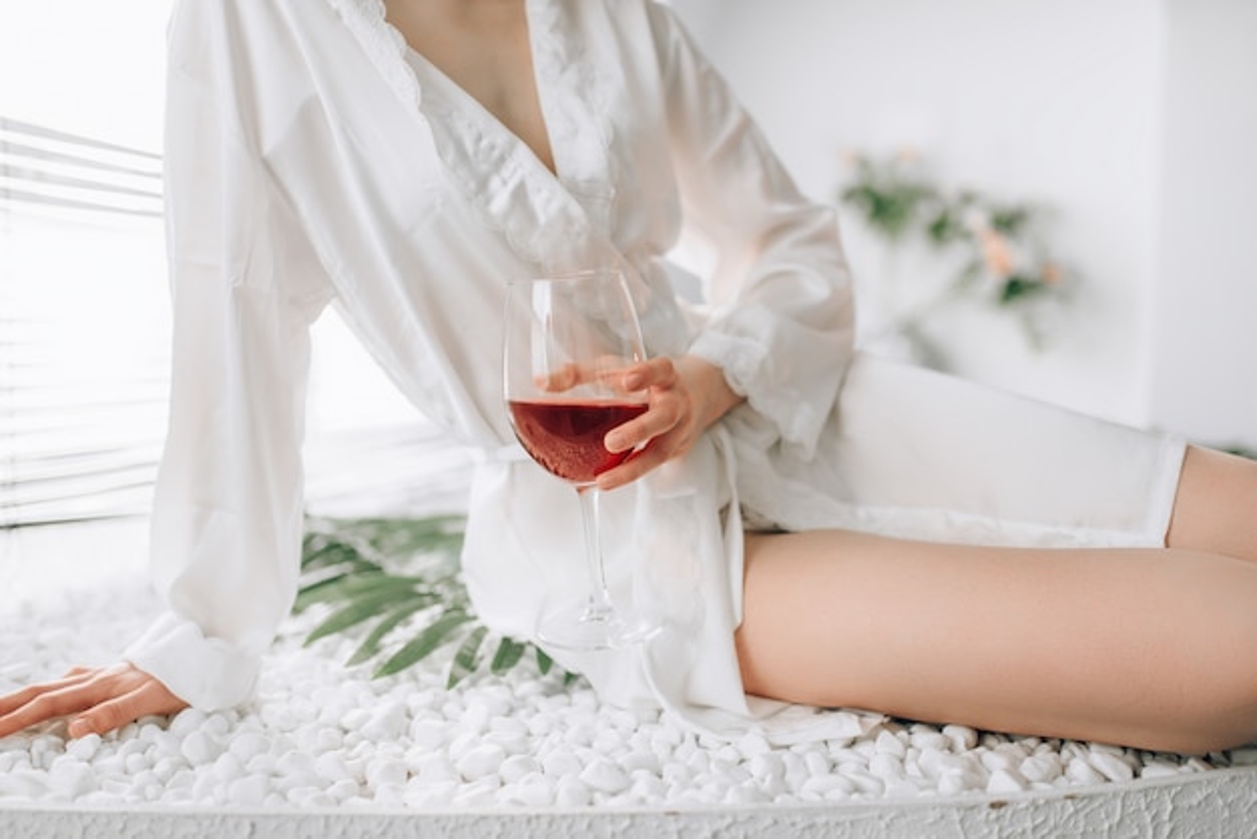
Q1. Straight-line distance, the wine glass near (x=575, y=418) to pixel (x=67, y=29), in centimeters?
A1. 75.3 centimeters

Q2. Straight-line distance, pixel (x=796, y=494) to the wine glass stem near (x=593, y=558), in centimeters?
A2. 26.0 centimeters

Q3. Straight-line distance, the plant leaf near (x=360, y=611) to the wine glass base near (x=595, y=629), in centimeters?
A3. 39.2 centimeters

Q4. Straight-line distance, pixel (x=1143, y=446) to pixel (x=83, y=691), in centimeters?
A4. 71.0 centimeters

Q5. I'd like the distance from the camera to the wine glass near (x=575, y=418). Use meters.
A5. 1.002 meters

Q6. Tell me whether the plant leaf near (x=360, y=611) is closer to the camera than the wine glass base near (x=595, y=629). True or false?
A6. false

